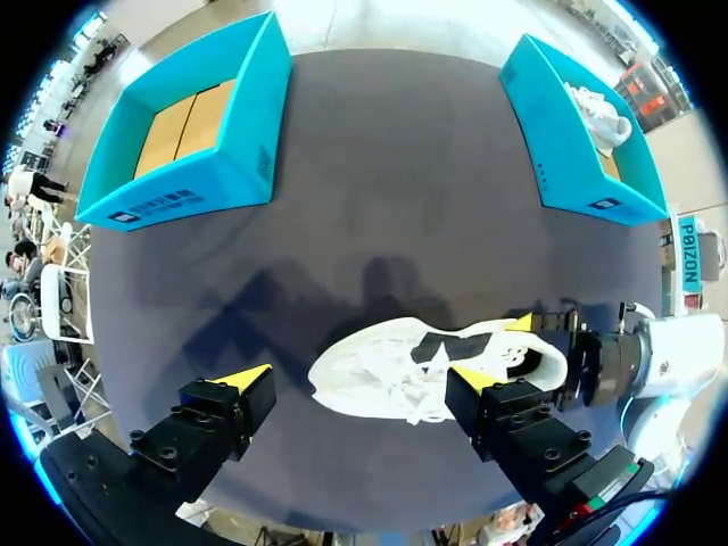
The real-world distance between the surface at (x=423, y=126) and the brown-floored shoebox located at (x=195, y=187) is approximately 32 cm.
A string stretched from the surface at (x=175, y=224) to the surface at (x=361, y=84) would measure 38 cm.
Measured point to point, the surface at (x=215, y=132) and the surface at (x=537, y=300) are 58 cm apart.
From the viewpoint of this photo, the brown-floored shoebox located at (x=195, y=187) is 21 cm away.
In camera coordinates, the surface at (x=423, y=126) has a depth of 30 cm.
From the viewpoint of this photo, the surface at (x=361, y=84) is 30 cm away.
